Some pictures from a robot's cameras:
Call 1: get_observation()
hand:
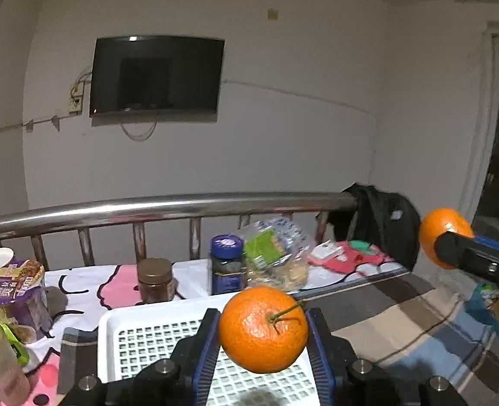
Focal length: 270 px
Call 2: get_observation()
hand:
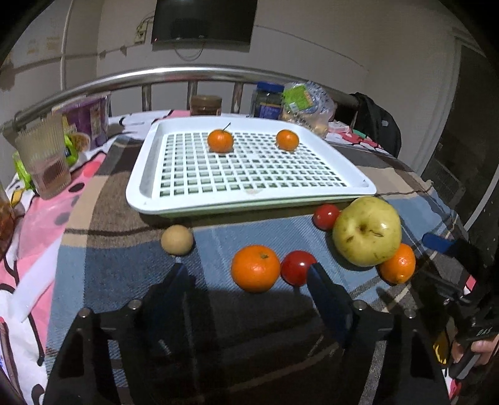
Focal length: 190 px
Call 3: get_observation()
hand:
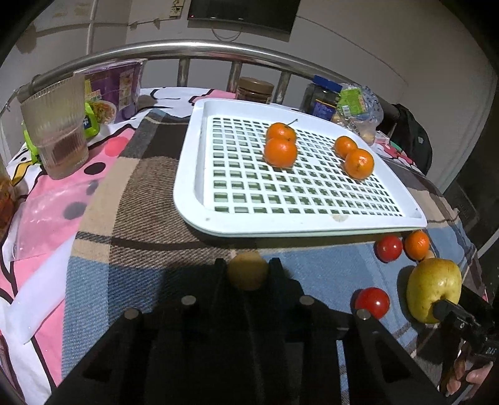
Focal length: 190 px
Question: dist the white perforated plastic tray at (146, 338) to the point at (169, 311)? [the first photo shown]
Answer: 6 cm

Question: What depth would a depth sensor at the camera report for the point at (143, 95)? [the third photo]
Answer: 33 cm

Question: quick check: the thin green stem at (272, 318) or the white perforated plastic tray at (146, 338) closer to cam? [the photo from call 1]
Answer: The thin green stem

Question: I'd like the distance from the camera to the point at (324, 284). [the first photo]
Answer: 58 cm

